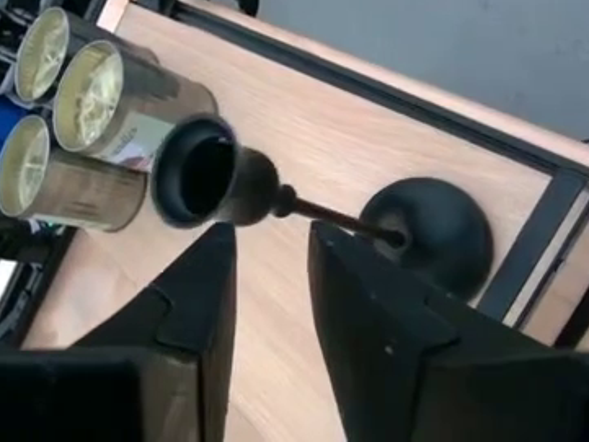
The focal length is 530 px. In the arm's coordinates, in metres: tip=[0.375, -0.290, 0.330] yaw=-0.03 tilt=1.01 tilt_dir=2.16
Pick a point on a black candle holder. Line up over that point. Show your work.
Black candle holder: pixel (413, 219)
Spot straight below the gripper: (524, 312)
Offset right in the picture ≈ -0.032 m
Offset up in the picture ≈ 0.043 m
Picture right, in the arm's axes = (cos(yaw), sin(yaw)) = (cos(-0.03), sin(-0.03)) = (1.000, -0.030)
Picture up, in the arm's axes = (-sin(yaw), cos(yaw)) = (0.030, 1.000)
Move = offset right * picture right + offset up * picture up = -0.032 * (1.000, -0.030) + 0.043 * (0.030, 1.000) = (-0.031, 0.044) m
New position = tip + move = (0.375, -0.290) + (-0.031, 0.044) = (0.344, -0.246) m
Distance to move = sqrt((-0.031)^2 + 0.044^2) = 0.054 m
Lined up before the move (within 0.02 m)? 0.054 >= 0.02, so no
